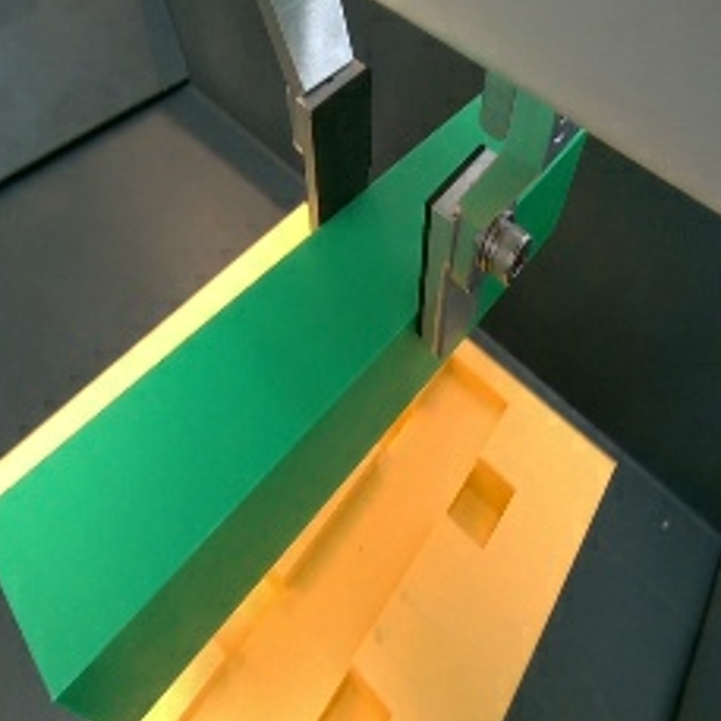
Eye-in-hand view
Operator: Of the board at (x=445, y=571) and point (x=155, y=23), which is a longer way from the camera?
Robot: point (x=155, y=23)
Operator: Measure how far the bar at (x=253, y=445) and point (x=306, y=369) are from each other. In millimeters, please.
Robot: 20 millimeters
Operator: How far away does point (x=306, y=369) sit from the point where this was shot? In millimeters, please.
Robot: 120 millimeters
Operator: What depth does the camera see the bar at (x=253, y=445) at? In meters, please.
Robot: 0.109 meters
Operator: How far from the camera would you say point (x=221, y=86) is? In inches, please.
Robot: 18.3 inches
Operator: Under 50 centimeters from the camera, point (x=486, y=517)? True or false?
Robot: true
